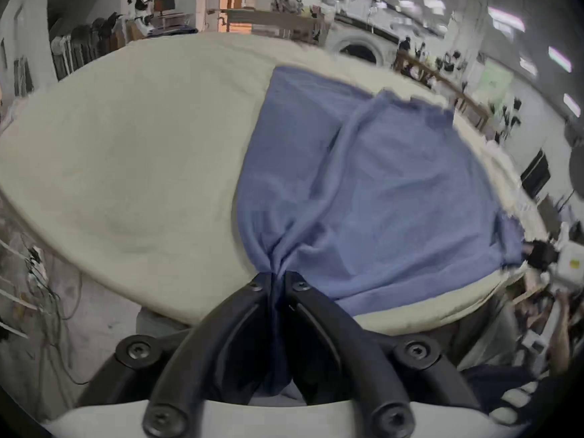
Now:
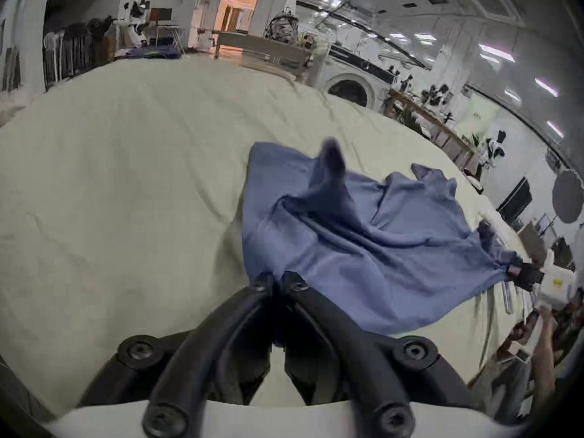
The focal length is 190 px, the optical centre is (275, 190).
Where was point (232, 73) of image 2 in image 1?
[246, 38]
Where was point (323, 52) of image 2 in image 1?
[329, 20]
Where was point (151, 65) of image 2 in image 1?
[173, 39]
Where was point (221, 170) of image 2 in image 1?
[245, 80]
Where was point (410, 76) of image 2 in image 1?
[423, 44]
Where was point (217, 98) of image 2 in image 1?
[236, 51]
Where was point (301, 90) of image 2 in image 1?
[309, 49]
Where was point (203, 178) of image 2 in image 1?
[232, 83]
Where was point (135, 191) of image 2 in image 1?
[183, 91]
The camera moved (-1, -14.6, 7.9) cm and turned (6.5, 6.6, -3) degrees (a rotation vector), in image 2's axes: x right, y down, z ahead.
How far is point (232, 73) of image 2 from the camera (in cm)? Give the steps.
In image 1: (246, 38)
Lens distortion: too large to triangulate
Depth ≈ 63.2 cm
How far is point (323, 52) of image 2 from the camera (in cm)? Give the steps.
In image 1: (329, 20)
Lens distortion: too large to triangulate
Depth ≈ 117.0 cm
